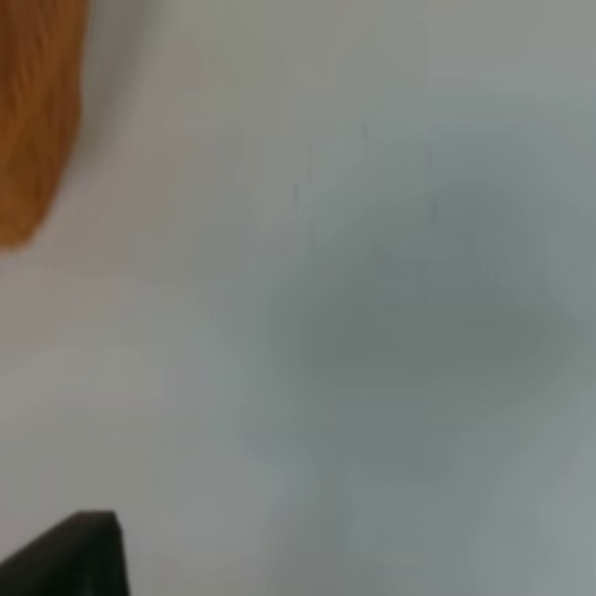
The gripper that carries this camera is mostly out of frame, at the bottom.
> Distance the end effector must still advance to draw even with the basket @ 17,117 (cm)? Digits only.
30.3
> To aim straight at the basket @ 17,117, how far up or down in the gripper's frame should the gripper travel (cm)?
up 2.1
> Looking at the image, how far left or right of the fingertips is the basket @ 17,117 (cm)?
left 18.5
